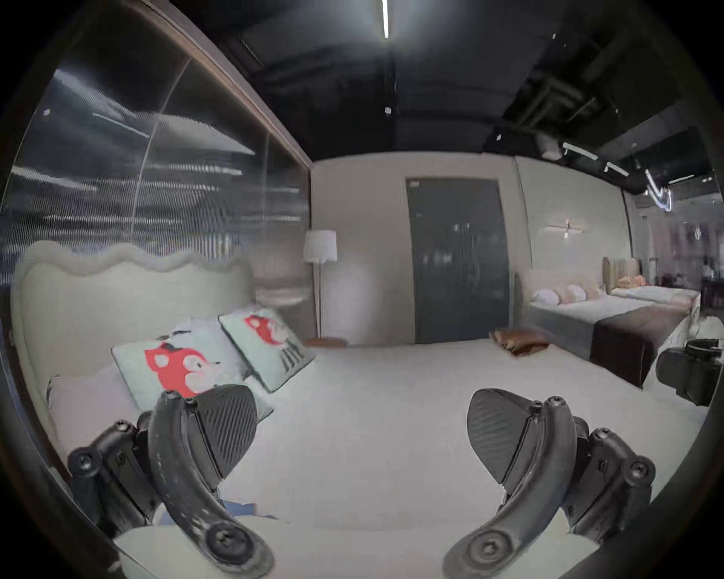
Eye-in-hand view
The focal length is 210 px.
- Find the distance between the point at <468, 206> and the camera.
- about 104.4 inches
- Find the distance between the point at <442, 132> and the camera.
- about 85.9 inches
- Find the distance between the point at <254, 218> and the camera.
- about 62.0 inches
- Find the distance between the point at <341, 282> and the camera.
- about 114.0 inches
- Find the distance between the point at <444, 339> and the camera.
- about 110.8 inches
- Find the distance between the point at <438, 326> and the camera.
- about 110.7 inches
